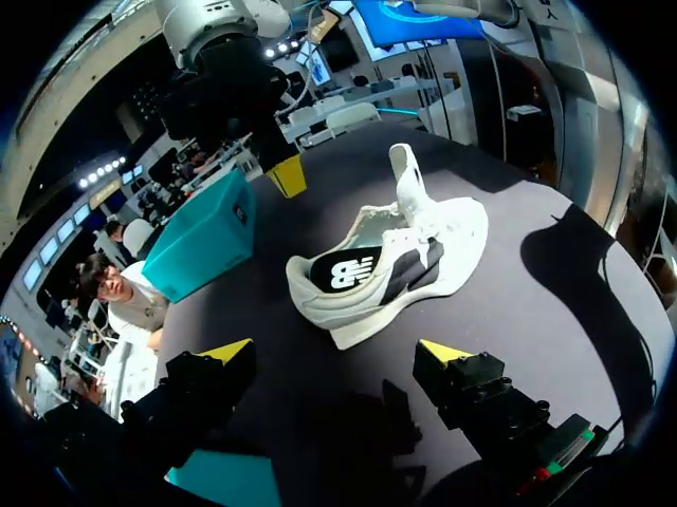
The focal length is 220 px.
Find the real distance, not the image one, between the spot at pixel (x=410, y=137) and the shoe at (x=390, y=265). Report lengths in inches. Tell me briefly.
Roughly 25.0 inches in a straight line.
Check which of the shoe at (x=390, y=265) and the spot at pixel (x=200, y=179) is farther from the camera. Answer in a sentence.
The spot at pixel (x=200, y=179) is the more distant one.
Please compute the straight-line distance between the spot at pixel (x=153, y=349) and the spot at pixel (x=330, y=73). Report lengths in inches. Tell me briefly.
approx 264.9 inches
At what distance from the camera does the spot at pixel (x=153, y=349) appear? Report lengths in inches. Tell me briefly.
Roughly 32.2 inches from the viewpoint.
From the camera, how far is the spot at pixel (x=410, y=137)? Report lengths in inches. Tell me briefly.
Estimated at 25.4 inches.
